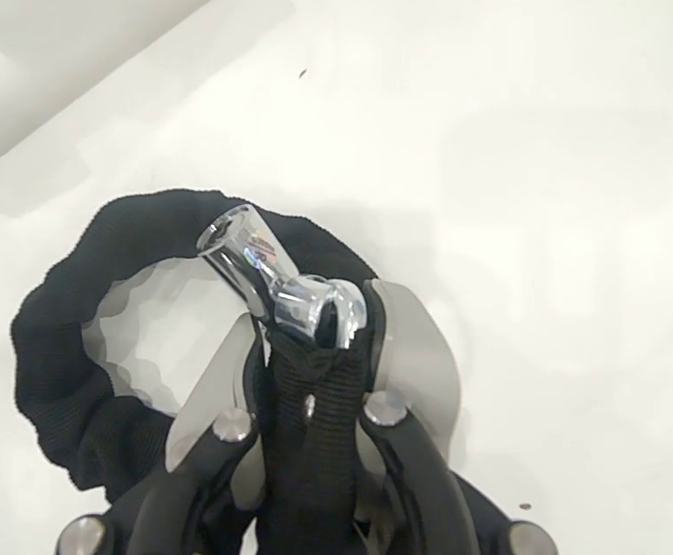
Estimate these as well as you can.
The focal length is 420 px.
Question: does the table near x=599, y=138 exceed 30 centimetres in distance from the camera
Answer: no

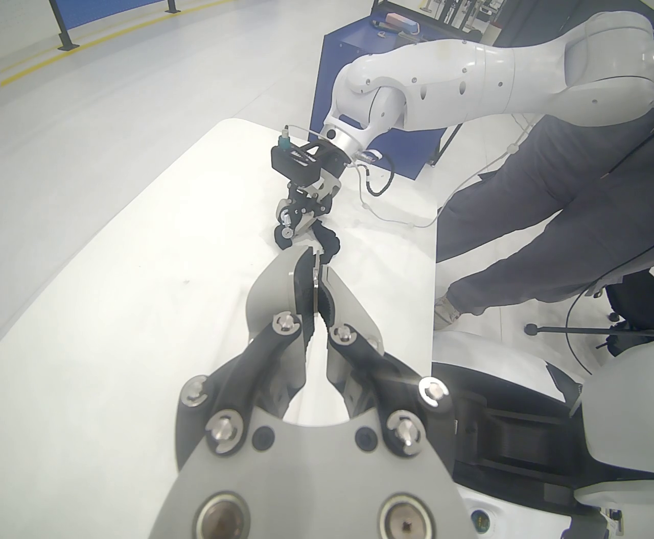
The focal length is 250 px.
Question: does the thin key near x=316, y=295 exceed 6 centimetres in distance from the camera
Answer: yes

